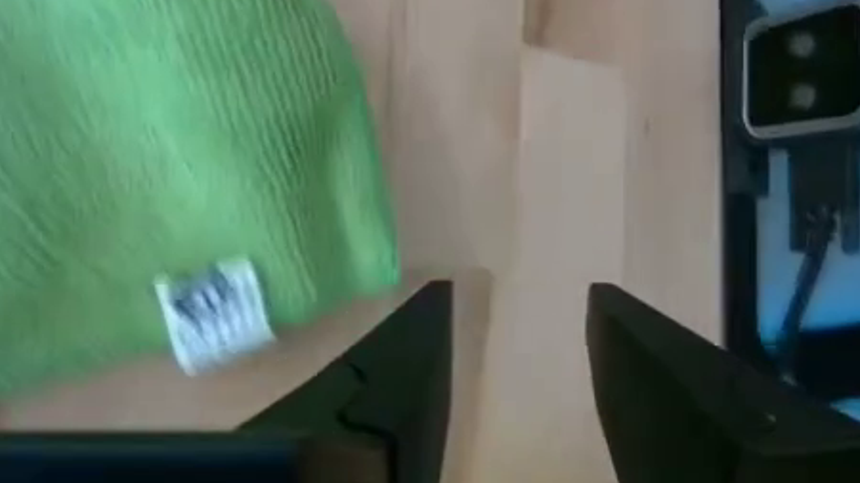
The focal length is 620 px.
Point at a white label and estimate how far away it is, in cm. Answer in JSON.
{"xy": [213, 315], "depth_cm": 12.0}
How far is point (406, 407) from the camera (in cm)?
6.3
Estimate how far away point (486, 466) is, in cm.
15.8
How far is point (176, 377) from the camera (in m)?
0.123
